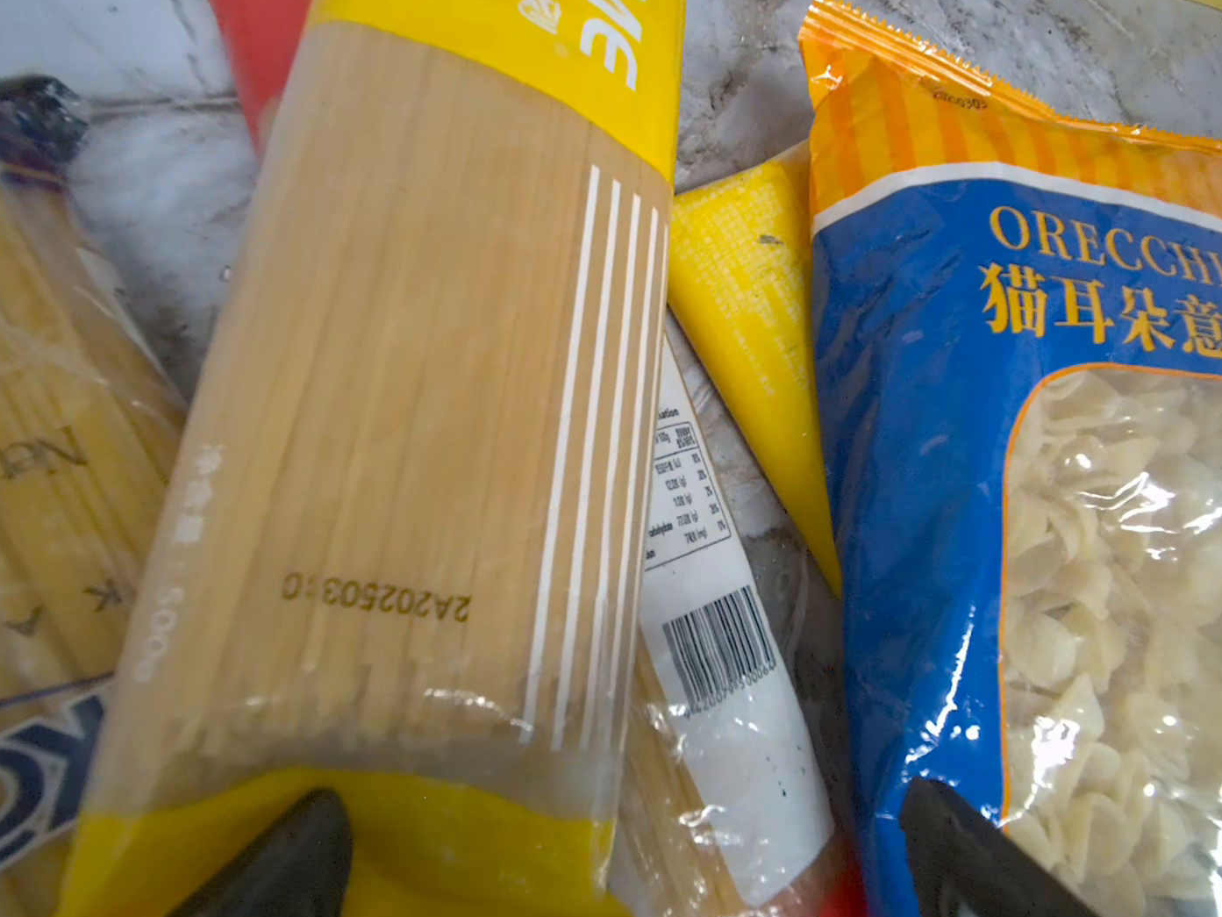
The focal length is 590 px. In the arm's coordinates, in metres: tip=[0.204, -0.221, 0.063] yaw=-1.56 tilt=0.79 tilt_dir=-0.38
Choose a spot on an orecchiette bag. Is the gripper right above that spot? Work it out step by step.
Orecchiette bag: at (1072, 526)
Spot straight below the gripper: (612, 825)
Error right in the picture ≈ 0.108 m
Error up in the picture ≈ 0.052 m
Picture right, in the arm's axes = (cos(yaw), sin(yaw)) = (cos(-1.56), sin(-1.56)) = (0.011, -1.000)
Picture up, in the arm's axes = (-sin(yaw), cos(yaw)) = (1.000, 0.011)
Move = error right * picture right + error up * picture up = 0.108 * (0.011, -1.000) + 0.052 * (1.000, 0.011) = (0.053, -0.107) m
Target = tip + move = (0.204, -0.221) + (0.053, -0.107) = (0.257, -0.328) m
Length of the move = sqrt(0.053^2 + (-0.107)^2) = 0.119 m
Lined up (within 0.02 m)? 0.119 >= 0.02, so no
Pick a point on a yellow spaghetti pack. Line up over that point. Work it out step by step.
Yellow spaghetti pack: at (414, 406)
Spot straight below the gripper: (612, 825)
Error right in the picture ≈ -0.036 m
Error up in the picture ≈ 0.062 m
Picture right, in the arm's axes = (cos(yaw), sin(yaw)) = (cos(-1.56), sin(-1.56)) = (0.011, -1.000)
Picture up, in the arm's axes = (-sin(yaw), cos(yaw)) = (1.000, 0.011)
Move = error right * picture right + error up * picture up = -0.036 * (0.011, -1.000) + 0.062 * (1.000, 0.011) = (0.062, 0.037) m
Target = tip + move = (0.204, -0.221) + (0.062, 0.037) = (0.266, -0.184) m
Length of the move = sqrt(0.062^2 + 0.037^2) = 0.072 m
Lined up before moving (within 0.02 m)? 0.072 >= 0.02, so no
